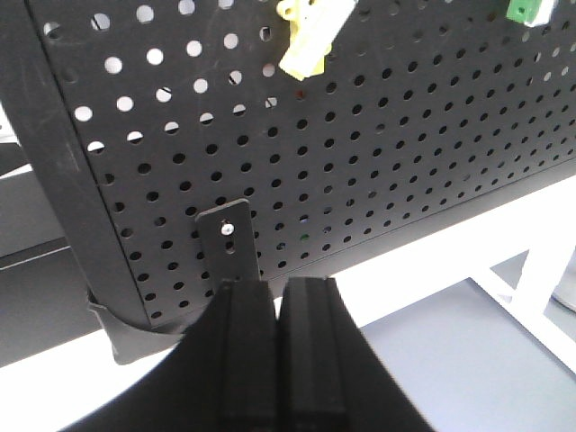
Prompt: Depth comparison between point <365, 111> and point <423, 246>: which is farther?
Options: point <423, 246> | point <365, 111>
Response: point <423, 246>

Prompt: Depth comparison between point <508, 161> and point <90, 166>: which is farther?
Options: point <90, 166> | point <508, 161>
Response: point <508, 161>

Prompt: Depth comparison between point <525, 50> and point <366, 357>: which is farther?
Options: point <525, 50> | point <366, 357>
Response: point <525, 50>

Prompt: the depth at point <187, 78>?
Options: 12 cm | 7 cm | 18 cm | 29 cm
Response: 18 cm

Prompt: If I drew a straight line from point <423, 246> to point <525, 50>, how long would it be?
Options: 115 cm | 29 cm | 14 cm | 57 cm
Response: 14 cm

